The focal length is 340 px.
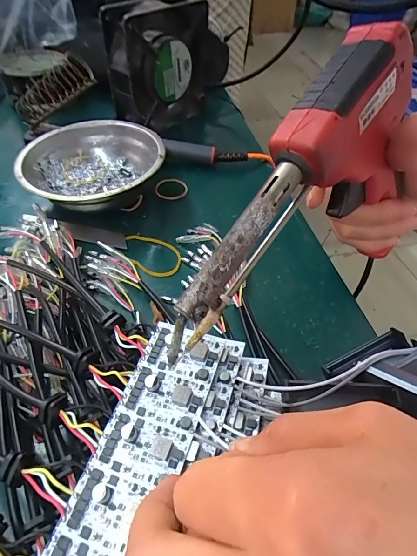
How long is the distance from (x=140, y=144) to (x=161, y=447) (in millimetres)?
286

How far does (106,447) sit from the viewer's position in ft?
0.500

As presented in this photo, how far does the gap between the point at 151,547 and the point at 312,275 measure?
220 millimetres

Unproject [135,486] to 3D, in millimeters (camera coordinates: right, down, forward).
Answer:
(-31, 88, 144)

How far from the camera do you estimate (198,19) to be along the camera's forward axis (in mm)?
367

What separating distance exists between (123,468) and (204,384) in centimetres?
5.1

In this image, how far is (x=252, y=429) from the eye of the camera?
6.60 inches

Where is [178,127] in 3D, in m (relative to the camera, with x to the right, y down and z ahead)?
(-0.039, -0.194, 0.439)

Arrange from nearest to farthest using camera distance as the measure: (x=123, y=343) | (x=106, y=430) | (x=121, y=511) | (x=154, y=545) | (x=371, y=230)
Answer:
(x=154, y=545) < (x=121, y=511) < (x=106, y=430) < (x=123, y=343) < (x=371, y=230)

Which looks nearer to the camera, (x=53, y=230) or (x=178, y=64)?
(x=53, y=230)

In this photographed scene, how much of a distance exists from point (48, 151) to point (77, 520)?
1.039ft

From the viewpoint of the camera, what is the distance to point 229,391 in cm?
17.2

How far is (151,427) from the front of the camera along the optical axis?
159mm

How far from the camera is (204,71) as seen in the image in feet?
1.324

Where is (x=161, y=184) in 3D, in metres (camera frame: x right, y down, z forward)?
(-0.048, -0.096, 0.348)

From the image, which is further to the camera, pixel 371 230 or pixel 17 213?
pixel 17 213

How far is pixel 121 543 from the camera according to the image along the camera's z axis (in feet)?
0.432

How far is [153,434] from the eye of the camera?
0.156m

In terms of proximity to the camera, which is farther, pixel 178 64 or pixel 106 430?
pixel 178 64

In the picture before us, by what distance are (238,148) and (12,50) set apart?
1.176ft

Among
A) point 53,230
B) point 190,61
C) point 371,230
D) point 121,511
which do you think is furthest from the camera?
point 190,61

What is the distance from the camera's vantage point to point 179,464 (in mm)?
148

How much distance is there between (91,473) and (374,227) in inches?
8.60
